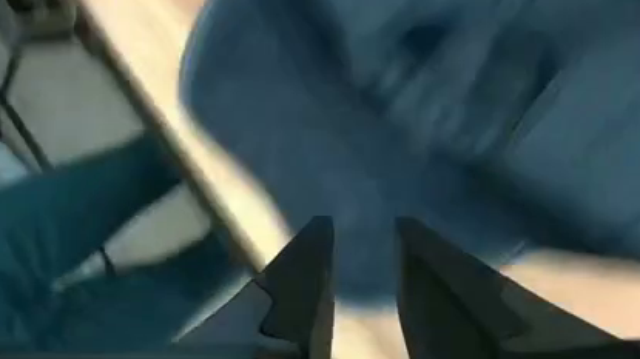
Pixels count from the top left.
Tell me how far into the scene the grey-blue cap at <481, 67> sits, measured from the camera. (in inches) 8.2 in.
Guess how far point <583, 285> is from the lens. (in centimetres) 22.3 cm.
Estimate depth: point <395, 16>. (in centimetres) 22.2 cm.
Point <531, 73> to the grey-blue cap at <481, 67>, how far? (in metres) 0.020 m.
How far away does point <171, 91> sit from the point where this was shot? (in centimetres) 33.0 cm.
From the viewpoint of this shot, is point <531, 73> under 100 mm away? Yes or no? No.
